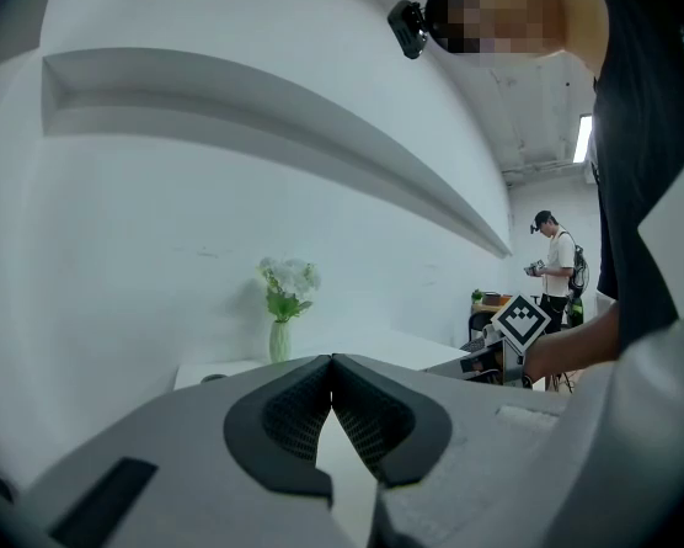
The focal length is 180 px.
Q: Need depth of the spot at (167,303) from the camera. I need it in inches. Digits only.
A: 13.4
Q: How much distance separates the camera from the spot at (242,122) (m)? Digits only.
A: 0.401
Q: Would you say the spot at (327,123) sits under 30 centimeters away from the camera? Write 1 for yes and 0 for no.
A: 0
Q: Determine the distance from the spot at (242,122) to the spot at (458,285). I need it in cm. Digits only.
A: 160.8
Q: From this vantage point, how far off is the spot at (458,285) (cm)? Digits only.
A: 133.2
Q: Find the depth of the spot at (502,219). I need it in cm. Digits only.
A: 204.6
